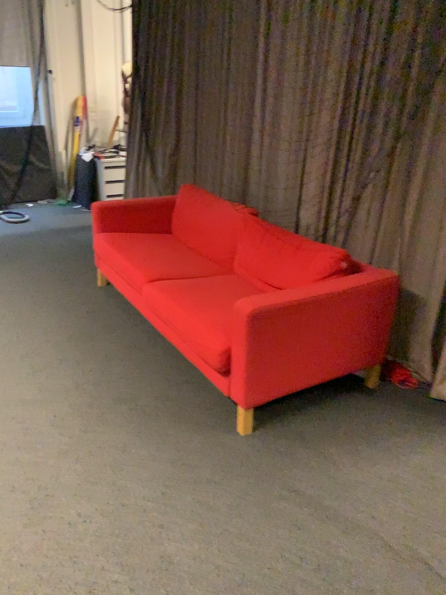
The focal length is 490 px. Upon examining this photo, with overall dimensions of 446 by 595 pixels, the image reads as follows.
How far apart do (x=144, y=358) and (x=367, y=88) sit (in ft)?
6.20

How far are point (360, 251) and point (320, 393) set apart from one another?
0.83 metres

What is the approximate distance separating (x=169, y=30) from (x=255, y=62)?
125cm

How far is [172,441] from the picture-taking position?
2176 mm

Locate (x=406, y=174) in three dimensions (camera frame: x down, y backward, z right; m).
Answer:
(-0.58, -2.46, 0.92)

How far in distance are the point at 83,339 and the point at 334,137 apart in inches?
74.4

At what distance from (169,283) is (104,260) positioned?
0.94m

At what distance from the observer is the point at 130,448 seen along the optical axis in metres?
2.12

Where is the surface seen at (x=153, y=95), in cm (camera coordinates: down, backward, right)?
(-181, -457, -63)

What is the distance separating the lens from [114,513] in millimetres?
1805

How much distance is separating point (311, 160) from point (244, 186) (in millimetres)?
908

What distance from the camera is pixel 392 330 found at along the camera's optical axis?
8.65 ft

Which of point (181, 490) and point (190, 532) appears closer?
point (190, 532)

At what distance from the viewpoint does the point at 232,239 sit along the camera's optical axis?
3123 mm

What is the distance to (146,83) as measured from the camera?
4613mm

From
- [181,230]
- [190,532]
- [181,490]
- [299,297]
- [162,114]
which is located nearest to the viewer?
[190,532]

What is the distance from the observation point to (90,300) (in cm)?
353

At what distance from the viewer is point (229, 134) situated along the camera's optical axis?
3.85m

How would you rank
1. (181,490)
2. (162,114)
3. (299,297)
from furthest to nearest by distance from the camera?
(162,114) > (299,297) > (181,490)

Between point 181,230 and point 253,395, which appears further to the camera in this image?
point 181,230

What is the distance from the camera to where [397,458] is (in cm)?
213

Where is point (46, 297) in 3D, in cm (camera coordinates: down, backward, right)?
(5, -356, -126)

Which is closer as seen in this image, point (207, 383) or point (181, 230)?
point (207, 383)
